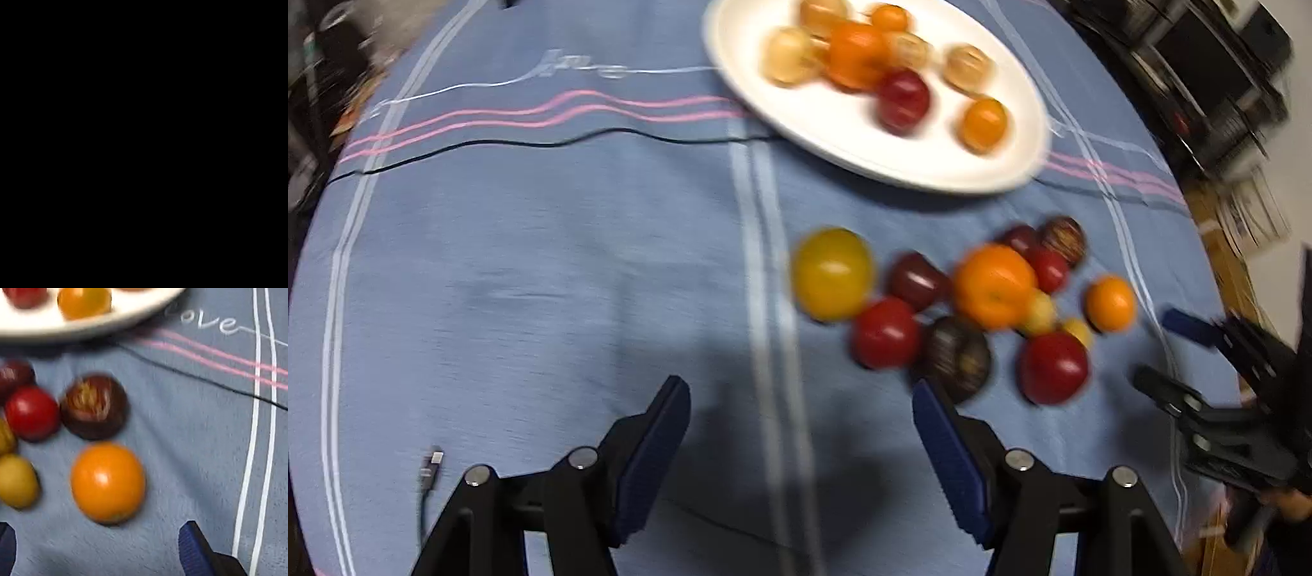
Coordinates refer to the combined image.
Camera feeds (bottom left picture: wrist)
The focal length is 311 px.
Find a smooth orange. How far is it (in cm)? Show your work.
Location: (107, 482)
Edge pixels: (108, 442), (108, 525)
Size in the image = 525 - 442 = 83 px
Actual size ≈ 4.1 cm
Depth = focal length * actual size / size in the image = 311 * 4.1 / 83 = 15.4 cm
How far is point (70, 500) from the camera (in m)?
0.166
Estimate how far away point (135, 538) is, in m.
0.154
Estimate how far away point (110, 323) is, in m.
0.200
